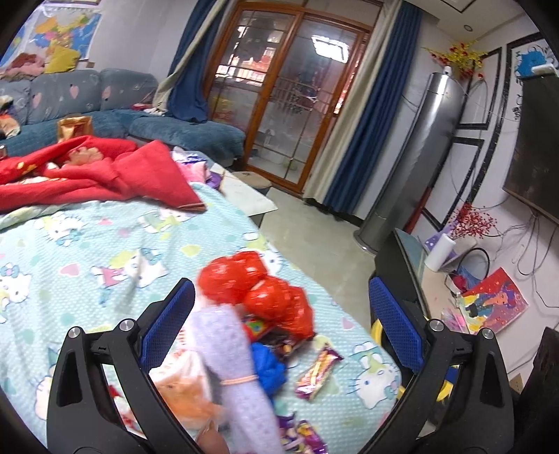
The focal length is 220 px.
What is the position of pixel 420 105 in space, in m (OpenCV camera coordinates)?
(1.225, -1.016, 1.362)

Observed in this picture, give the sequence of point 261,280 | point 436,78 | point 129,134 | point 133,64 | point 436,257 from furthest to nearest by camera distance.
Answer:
1. point 133,64
2. point 129,134
3. point 436,78
4. point 436,257
5. point 261,280

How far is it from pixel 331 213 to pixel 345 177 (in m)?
0.46

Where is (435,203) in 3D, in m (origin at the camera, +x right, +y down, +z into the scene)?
(1.339, -0.165, 1.481)

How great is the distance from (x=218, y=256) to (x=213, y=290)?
0.16 m

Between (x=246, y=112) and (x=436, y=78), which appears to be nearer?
(x=436, y=78)

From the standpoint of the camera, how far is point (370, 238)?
181.8 cm

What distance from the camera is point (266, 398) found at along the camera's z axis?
0.426 feet

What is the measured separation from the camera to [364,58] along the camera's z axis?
1.48m

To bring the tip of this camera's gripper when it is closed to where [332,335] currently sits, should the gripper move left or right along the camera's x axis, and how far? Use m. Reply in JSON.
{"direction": "right", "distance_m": 0.075}

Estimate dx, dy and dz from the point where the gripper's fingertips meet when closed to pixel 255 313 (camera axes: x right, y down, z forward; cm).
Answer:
(-2.4, 5.6, 6.9)

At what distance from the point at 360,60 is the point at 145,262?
245.8 centimetres

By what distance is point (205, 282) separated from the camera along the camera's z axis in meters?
0.19

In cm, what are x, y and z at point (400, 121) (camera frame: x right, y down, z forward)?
(118.7, -98.3, 168.9)

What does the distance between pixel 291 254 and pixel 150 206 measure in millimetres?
1123

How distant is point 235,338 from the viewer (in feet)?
0.49

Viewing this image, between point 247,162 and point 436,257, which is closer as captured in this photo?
point 436,257

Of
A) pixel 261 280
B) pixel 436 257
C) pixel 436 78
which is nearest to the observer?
pixel 261 280

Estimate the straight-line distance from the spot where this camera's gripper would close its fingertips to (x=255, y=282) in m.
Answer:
0.08

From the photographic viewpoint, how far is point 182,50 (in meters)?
1.69

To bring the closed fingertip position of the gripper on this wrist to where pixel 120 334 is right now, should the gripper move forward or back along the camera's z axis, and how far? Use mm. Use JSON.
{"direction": "back", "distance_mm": 76}

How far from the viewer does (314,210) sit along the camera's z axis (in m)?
2.19

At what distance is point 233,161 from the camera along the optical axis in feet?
7.90

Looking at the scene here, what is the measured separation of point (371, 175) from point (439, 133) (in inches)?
32.76

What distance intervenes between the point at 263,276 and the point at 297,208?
6.191 feet

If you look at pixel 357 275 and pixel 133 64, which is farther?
pixel 133 64

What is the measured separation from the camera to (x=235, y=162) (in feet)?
7.99
